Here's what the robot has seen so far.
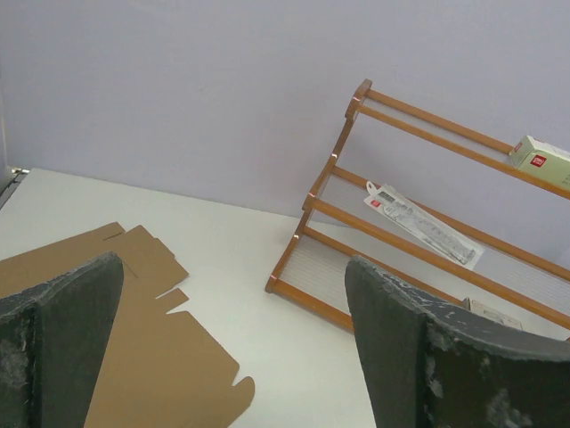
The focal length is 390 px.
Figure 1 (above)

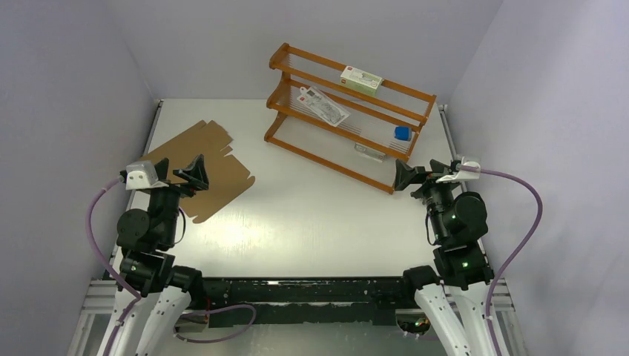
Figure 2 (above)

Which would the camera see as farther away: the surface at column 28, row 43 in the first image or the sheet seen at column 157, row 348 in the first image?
The surface at column 28, row 43 in the first image
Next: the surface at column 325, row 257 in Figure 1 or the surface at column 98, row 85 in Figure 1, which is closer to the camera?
The surface at column 98, row 85 in Figure 1
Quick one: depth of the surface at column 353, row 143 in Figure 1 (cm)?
Approximately 68.8cm
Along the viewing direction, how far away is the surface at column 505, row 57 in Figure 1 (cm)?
Approximately 63.3cm
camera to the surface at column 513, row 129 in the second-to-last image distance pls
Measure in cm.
Approximately 71.0cm
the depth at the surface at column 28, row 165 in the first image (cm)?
Approximately 64.6cm
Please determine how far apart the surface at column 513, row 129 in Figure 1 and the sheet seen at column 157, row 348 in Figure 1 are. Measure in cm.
Approximately 68.5cm
